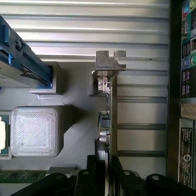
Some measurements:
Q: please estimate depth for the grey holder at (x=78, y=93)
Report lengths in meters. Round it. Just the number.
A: 0.23
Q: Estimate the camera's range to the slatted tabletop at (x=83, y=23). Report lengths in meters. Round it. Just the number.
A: 0.24
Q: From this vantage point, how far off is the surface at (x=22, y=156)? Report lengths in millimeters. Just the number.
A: 84
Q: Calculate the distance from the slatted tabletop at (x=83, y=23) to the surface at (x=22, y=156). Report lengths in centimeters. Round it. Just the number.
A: 21
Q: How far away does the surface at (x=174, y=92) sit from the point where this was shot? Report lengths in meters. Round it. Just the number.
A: 0.22
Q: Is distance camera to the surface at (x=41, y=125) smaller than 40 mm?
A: Nope
